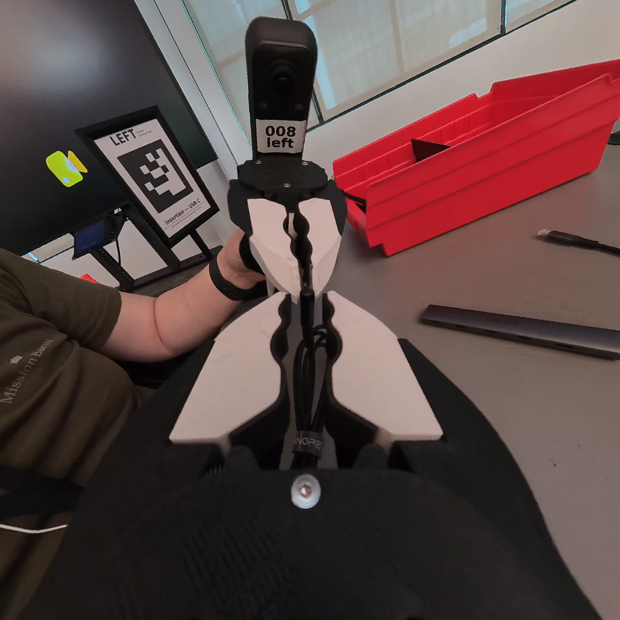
The grey table at (503, 285) lies at roughly 24.3 cm from the camera.
Seen from the camera, the dark screen at (67, 100) lies at a depth of 111.3 cm.
The dark screen at (67, 100) and the grey table at (503, 285) are 173.2 cm apart.
